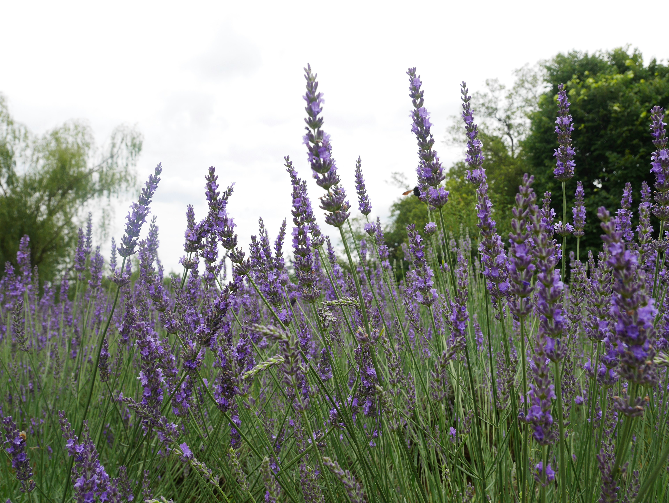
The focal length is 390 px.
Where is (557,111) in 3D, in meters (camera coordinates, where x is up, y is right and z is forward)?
(0.65, 1.04, 1.81)

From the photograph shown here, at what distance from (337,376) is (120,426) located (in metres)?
2.51

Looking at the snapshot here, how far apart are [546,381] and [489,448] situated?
56.5 inches

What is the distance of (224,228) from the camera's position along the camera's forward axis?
63.3 inches

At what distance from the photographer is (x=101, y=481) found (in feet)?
3.89

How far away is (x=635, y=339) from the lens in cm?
77

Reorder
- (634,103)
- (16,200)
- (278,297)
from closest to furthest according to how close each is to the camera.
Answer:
(278,297) → (634,103) → (16,200)

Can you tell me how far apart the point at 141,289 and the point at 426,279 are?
2.05 metres

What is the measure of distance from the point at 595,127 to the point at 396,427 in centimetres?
1352

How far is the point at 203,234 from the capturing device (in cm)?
181

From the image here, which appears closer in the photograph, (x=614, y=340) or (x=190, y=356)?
(x=614, y=340)

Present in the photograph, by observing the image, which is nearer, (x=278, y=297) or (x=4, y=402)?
(x=278, y=297)

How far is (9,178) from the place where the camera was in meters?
17.5

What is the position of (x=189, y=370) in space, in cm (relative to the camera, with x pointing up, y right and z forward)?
(-42, -51, 138)

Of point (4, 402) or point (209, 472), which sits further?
point (4, 402)

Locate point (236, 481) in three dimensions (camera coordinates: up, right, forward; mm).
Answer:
(-1037, -441, 1749)

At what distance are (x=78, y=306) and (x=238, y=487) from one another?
520cm

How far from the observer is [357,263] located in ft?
27.6

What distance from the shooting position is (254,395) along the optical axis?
2.96m

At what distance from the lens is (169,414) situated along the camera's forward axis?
7.22ft

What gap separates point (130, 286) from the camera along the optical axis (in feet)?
11.7

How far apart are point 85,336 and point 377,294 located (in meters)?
2.76

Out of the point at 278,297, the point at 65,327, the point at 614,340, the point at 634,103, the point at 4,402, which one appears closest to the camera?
the point at 614,340
